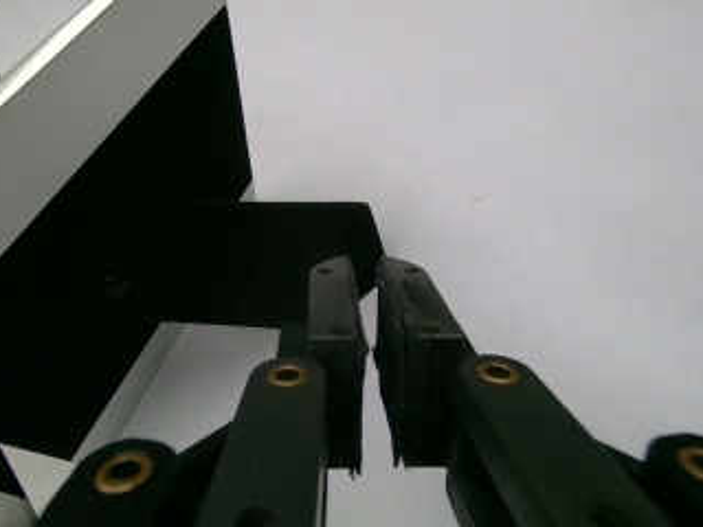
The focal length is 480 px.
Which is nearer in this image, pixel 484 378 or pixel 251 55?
pixel 484 378

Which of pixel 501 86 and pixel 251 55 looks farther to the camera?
pixel 251 55

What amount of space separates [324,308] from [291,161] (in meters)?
0.228

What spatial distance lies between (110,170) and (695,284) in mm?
243

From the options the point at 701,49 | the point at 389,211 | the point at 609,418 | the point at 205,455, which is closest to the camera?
the point at 205,455

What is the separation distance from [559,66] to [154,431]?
0.317m

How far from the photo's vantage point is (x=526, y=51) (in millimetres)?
324

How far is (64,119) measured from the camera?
0.117m

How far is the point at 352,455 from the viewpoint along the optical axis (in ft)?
0.257

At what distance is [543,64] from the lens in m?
0.315

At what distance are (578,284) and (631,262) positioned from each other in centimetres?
2.7

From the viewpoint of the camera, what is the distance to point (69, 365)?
0.517ft

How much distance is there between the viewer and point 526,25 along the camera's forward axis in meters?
0.340

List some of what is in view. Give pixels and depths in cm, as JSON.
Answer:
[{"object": "black back stand", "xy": [222, 264], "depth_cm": 16.9}]

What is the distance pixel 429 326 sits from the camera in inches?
3.10

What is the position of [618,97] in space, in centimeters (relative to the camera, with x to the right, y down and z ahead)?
(15.7, -9.8, 28.9)

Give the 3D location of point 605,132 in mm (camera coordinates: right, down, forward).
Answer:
(142, -74, 276)

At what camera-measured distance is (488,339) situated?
0.219 meters
